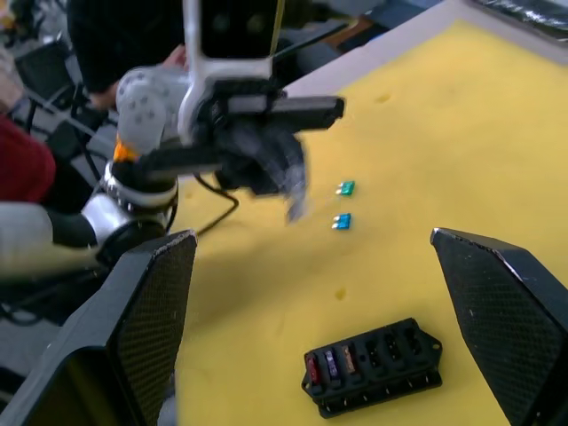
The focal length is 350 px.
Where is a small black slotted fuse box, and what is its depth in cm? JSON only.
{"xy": [383, 364], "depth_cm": 24.4}
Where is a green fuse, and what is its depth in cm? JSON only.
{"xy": [346, 188], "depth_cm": 39.1}
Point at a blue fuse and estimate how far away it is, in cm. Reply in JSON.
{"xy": [342, 222], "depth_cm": 36.4}
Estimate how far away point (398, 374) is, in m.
0.24
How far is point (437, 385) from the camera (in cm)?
24.0
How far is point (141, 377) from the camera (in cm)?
6.6
